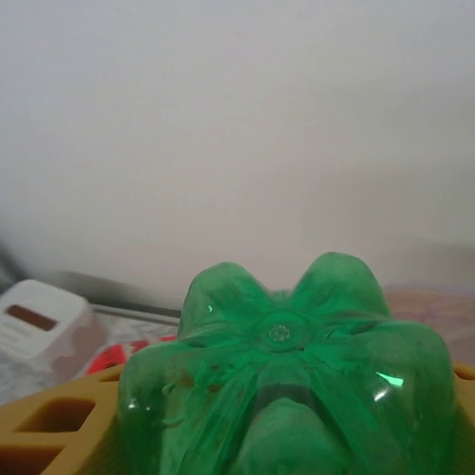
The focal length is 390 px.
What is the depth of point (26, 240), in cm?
78.7
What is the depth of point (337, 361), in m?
0.064
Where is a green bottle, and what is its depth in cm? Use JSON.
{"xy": [304, 381], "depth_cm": 6.1}
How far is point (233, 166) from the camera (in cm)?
47.7
